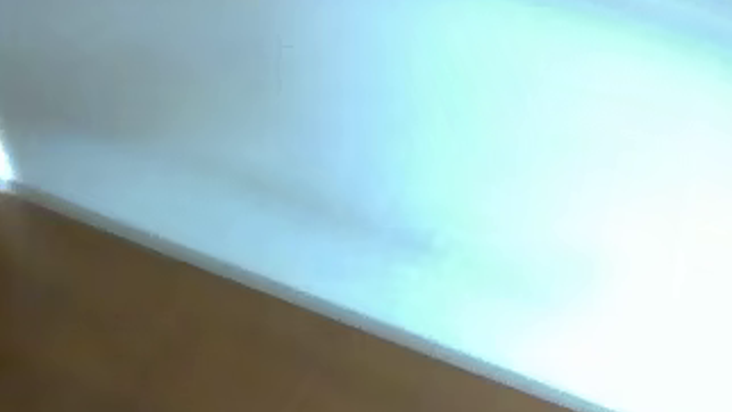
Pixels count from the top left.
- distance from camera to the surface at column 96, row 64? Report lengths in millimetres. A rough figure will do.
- The depth is 565 millimeters.
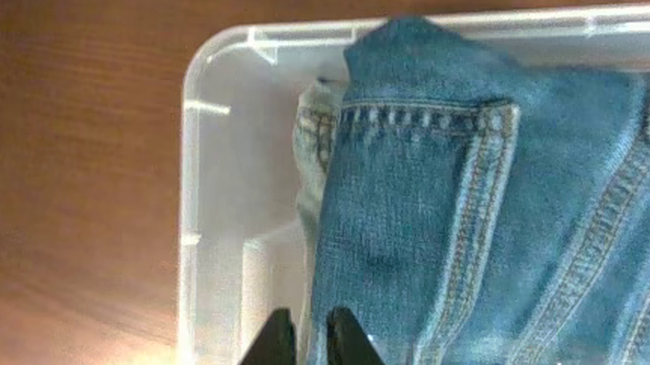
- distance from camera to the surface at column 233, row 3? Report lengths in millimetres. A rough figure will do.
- The depth is 344 millimeters.
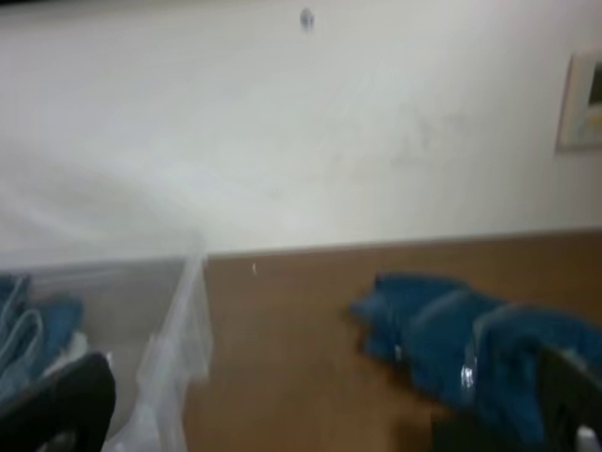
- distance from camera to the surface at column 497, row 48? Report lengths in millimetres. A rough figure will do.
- The depth is 529 millimeters.
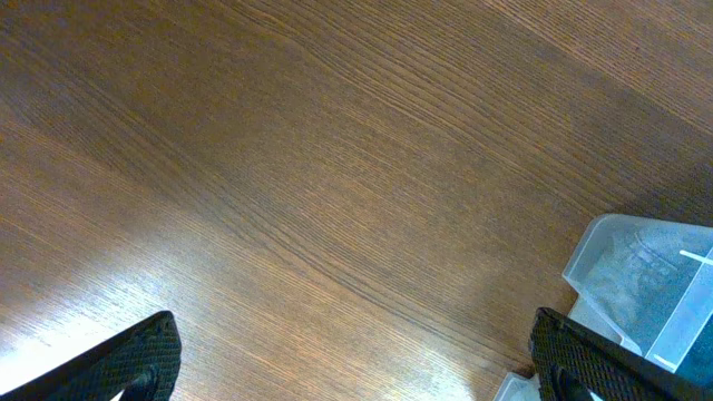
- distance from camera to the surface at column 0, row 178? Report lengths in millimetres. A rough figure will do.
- The depth is 336 millimeters.
